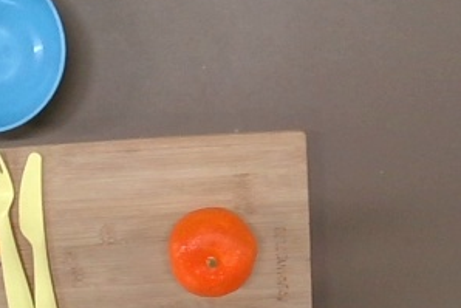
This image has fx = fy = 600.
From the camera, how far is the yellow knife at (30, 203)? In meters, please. 0.522 meters.
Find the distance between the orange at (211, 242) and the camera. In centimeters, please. 47.6 centimeters.
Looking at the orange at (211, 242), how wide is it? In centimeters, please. 7.0 centimeters.
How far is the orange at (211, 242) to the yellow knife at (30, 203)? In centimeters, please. 16.8 centimeters.
